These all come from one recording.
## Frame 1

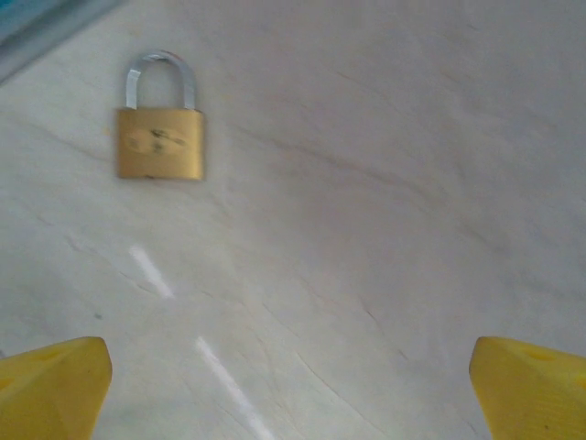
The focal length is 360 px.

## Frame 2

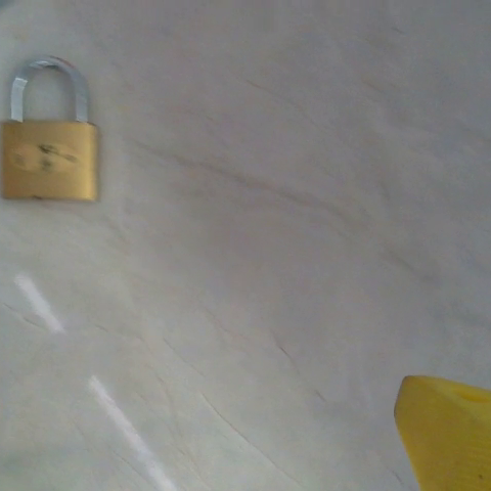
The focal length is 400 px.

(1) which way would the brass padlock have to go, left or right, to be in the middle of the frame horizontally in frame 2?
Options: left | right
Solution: right
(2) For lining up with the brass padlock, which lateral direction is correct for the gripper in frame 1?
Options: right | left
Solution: left
